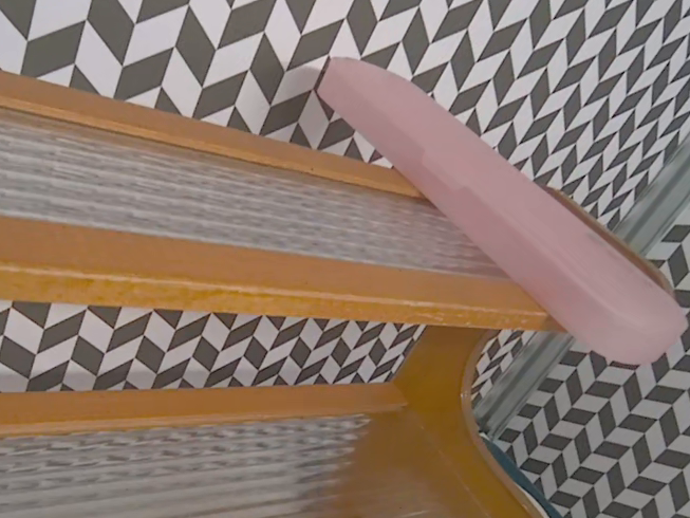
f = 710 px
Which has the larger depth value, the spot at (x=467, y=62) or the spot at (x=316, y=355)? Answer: the spot at (x=316, y=355)
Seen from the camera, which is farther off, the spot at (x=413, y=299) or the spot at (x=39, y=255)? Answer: the spot at (x=413, y=299)
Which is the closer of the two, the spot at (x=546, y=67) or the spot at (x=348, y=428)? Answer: the spot at (x=348, y=428)
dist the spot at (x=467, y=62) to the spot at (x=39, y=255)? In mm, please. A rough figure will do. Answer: about 395 mm
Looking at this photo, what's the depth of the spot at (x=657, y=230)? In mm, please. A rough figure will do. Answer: about 772 mm
